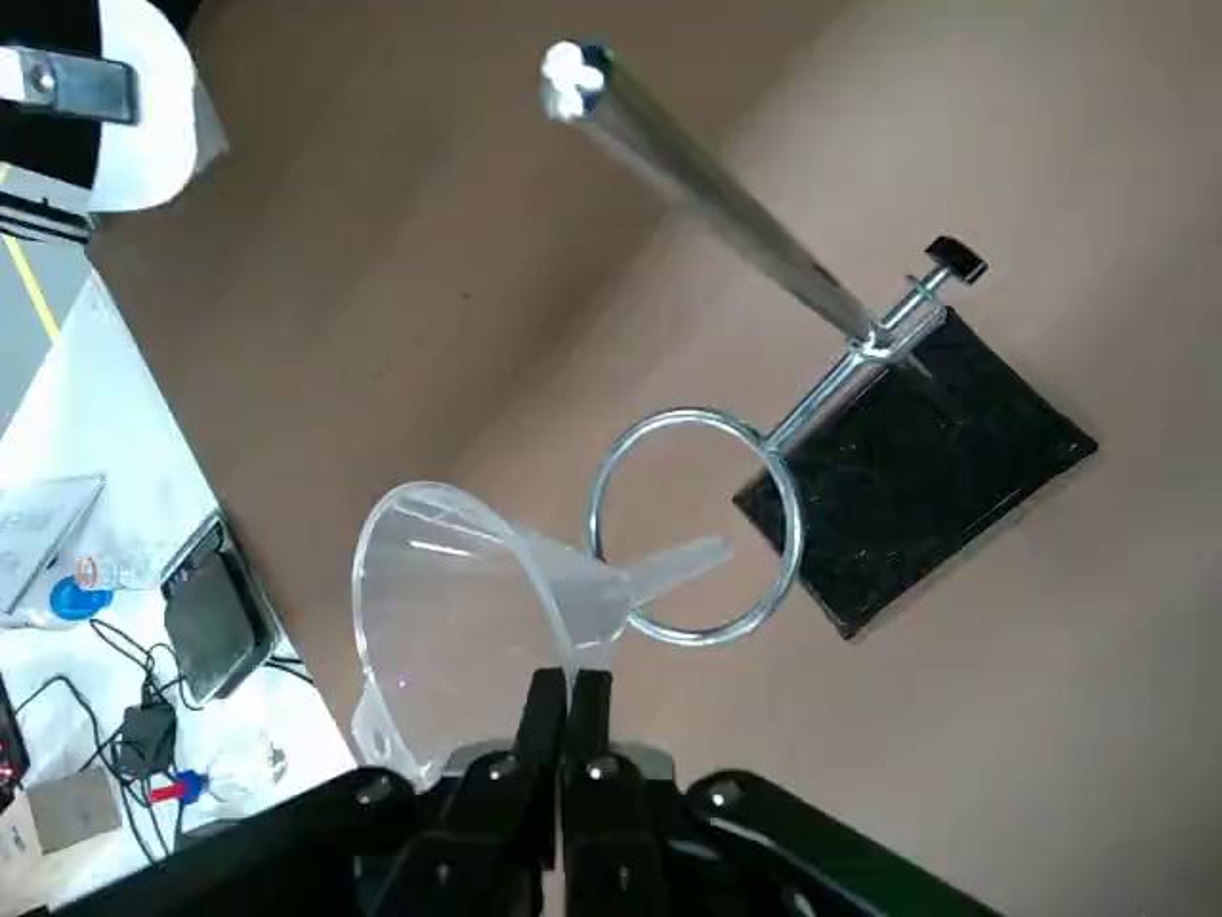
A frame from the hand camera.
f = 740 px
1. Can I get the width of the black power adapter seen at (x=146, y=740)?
7.5 cm.
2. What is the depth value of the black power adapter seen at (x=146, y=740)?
93.3 cm.
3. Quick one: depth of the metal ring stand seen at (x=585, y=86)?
8.1 cm.
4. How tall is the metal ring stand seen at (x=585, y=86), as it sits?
49.2 cm.
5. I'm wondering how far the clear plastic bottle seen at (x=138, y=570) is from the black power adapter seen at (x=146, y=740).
22.3 cm.
